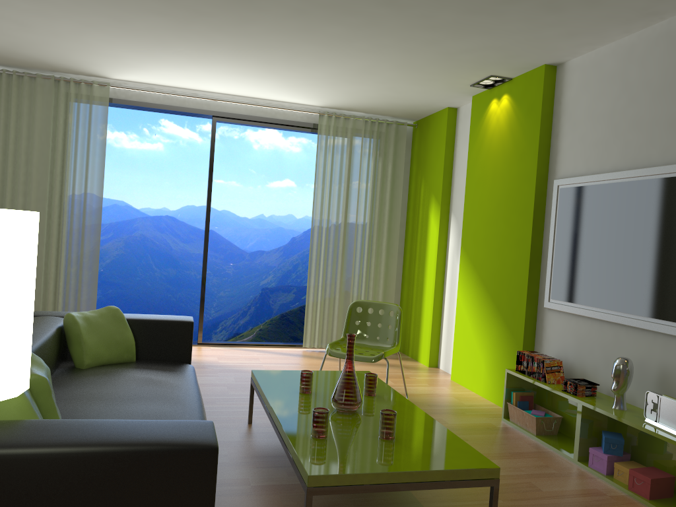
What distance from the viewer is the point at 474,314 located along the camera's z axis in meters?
5.10

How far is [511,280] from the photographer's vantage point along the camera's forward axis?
4591mm

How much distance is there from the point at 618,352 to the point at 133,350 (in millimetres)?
2994

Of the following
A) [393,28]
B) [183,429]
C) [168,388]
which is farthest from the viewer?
[393,28]

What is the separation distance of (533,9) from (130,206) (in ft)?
32.3

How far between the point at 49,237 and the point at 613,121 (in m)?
5.00

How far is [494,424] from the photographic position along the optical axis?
4159 millimetres

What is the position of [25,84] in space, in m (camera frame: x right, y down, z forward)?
(-2.95, -1.59, 5.53)

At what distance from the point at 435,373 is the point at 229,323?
24.6 ft

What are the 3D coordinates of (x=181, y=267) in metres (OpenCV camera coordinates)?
(-3.24, 0.29, 12.11)

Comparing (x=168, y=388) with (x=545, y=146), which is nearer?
(x=168, y=388)

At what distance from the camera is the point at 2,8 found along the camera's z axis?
3994 millimetres

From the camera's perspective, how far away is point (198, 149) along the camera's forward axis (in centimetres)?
1211

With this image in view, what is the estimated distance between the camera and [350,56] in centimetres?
449

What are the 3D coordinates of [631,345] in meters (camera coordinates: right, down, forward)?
(1.75, 0.55, 3.49)

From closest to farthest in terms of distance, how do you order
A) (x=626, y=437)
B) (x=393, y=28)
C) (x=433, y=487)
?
(x=433, y=487)
(x=626, y=437)
(x=393, y=28)

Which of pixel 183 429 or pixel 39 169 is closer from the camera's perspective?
pixel 183 429

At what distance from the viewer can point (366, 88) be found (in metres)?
5.38

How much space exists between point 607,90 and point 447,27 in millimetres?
1130

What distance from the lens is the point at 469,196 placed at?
533cm

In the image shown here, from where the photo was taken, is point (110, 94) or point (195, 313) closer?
point (110, 94)

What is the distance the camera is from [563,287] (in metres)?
4.08

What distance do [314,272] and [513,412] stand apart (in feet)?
9.23
